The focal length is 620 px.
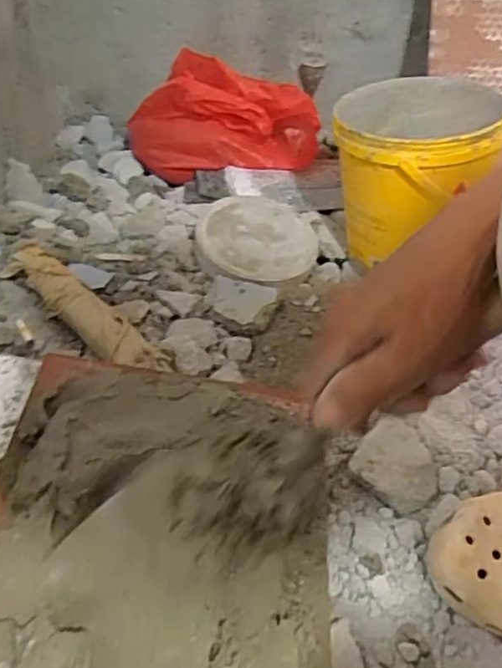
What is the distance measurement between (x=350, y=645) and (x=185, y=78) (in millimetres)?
707

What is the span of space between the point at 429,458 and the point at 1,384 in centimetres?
38.1

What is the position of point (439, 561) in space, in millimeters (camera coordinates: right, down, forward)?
(139, 166, 465)

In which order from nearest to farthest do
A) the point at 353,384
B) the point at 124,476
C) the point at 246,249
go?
the point at 353,384 < the point at 124,476 < the point at 246,249

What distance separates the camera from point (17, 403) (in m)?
0.531

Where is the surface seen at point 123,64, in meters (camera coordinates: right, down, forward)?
(-0.213, -0.451, 1.006)

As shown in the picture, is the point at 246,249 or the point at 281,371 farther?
the point at 246,249

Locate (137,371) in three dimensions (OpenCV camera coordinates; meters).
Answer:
(-0.100, 0.032, 0.560)

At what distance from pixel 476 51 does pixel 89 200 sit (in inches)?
22.56

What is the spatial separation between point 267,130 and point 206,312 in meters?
0.338

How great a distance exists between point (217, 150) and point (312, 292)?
0.307 m

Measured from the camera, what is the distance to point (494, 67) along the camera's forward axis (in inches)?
31.11

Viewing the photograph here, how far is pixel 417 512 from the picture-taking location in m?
0.538

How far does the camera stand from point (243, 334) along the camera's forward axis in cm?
66.9

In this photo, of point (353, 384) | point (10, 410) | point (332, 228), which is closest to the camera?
point (353, 384)

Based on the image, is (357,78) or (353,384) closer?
(353,384)

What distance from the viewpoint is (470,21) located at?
782mm

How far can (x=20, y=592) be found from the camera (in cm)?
41.1

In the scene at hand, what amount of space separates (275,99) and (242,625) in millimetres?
667

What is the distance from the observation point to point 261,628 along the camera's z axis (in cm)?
41.9

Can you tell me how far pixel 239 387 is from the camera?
0.564 meters

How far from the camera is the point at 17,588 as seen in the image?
16.23 inches

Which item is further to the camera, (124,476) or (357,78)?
(357,78)
